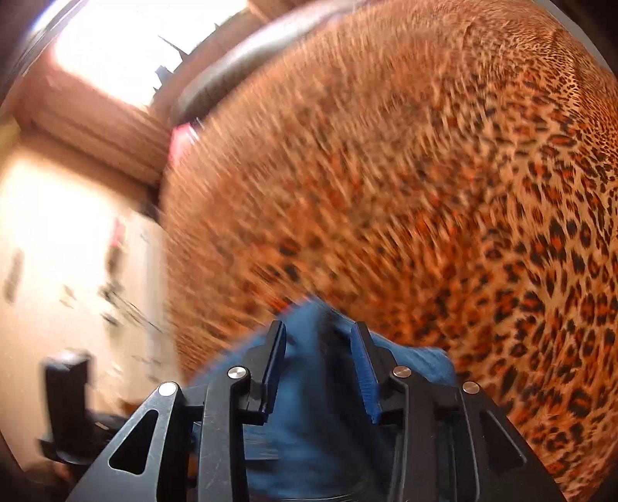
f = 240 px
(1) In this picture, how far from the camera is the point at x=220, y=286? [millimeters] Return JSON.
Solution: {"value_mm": 255}
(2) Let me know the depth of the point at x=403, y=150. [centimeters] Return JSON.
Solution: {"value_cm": 18.1}
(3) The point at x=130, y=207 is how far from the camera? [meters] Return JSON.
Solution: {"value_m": 2.024}
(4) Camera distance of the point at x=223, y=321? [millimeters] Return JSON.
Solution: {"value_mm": 240}
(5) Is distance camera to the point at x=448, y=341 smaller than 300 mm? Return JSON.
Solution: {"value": true}
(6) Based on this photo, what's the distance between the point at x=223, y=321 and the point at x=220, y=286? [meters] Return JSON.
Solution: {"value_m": 0.041}
